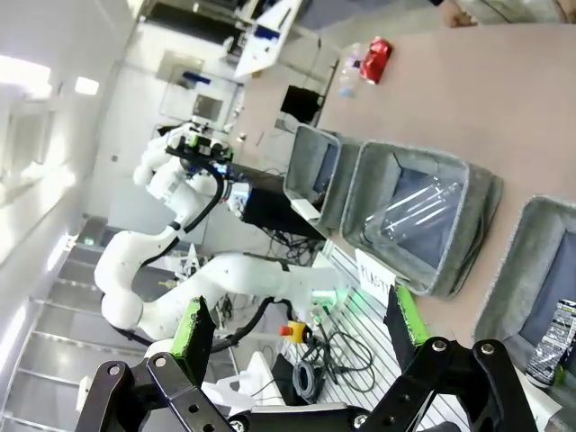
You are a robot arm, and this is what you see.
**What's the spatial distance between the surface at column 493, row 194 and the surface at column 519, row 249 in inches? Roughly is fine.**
around 5 inches

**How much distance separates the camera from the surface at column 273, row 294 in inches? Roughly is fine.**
around 37 inches

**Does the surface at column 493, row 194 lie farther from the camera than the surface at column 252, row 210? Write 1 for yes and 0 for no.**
0

